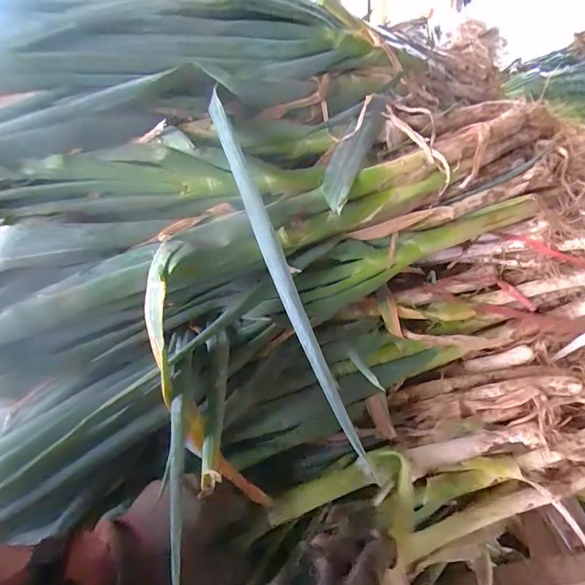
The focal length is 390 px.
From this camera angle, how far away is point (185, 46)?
0.419 metres

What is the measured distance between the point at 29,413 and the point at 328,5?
1.855 feet

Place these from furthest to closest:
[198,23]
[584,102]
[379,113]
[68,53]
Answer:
[584,102] → [379,113] → [198,23] → [68,53]

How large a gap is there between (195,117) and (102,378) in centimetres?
30.4

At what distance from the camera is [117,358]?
1.349 ft

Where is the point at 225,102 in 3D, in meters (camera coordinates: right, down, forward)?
(-0.071, -0.202, 0.422)

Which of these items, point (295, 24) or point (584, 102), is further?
point (584, 102)

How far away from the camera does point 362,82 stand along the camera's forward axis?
52.3 cm

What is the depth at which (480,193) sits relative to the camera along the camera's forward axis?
1.605ft

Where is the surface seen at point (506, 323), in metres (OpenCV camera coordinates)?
(0.305, 0.044, 0.559)

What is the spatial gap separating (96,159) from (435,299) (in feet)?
1.396

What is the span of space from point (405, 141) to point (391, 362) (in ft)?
0.900

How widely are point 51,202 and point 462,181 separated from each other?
44.9 centimetres

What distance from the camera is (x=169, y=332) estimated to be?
42.7 centimetres

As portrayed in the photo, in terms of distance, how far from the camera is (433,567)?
41.2 centimetres

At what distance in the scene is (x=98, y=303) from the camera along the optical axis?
369mm

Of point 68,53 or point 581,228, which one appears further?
point 581,228

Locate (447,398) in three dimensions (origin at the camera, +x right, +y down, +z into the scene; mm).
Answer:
(204, 139, 515)

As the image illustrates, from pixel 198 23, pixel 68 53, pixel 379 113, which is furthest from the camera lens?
pixel 379 113

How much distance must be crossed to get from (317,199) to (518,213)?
28.6 cm

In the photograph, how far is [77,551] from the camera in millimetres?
314

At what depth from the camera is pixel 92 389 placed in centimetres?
41.5

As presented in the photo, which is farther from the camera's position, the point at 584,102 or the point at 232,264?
the point at 584,102
